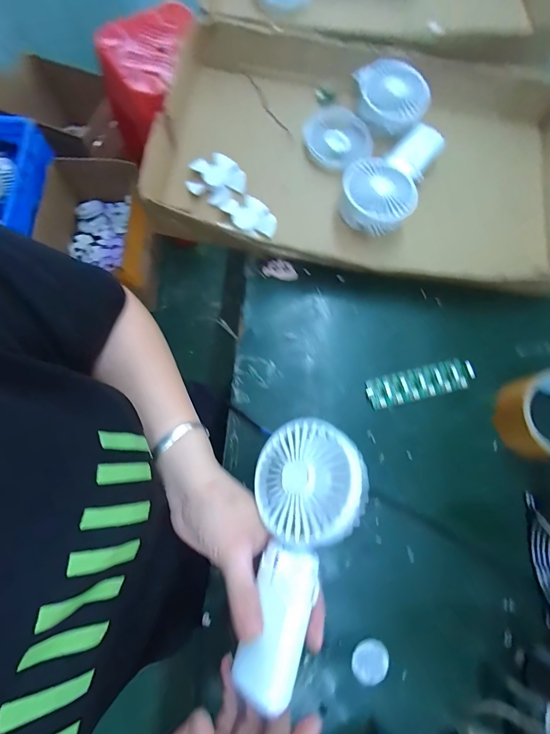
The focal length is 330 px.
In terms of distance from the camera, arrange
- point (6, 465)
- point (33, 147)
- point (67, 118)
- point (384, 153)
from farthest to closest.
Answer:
point (67, 118) > point (33, 147) > point (384, 153) > point (6, 465)

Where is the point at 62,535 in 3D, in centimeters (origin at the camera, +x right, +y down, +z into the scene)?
(-12.3, 9.7, 19.0)

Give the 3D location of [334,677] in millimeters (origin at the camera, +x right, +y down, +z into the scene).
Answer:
(56, 293, 312)

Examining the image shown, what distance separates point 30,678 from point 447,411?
1.329 feet

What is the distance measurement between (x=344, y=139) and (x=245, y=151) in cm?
13.6

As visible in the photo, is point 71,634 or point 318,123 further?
point 318,123

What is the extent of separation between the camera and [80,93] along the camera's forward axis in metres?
1.111

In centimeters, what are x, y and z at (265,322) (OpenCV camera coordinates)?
(-1.2, -5.4, 40.1)

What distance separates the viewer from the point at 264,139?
0.452 m

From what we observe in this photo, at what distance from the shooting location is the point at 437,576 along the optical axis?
1.108 feet

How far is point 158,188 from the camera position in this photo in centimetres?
40.8

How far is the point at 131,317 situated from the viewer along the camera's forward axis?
33.6 centimetres

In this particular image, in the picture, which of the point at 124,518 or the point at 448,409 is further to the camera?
the point at 448,409

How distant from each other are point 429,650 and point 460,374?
0.283 metres

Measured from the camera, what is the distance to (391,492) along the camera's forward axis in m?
0.357

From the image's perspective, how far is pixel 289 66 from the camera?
46.8 cm

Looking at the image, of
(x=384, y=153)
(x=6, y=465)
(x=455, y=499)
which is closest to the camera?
(x=6, y=465)

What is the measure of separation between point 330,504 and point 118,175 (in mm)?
1175

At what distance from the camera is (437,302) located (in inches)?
16.26

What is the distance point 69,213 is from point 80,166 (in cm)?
16.5

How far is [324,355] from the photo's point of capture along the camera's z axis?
0.391 meters

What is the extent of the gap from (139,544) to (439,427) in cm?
32.1

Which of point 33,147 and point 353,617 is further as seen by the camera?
point 33,147
